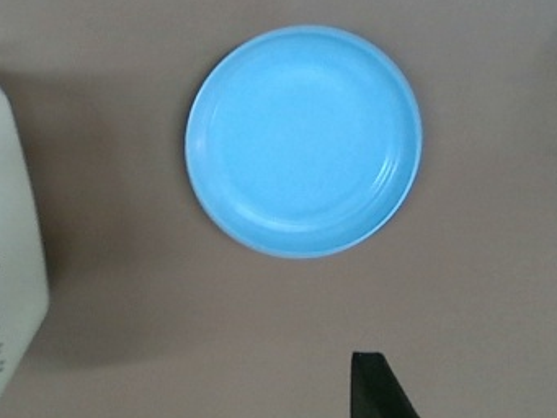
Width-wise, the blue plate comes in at 7.9 inches.
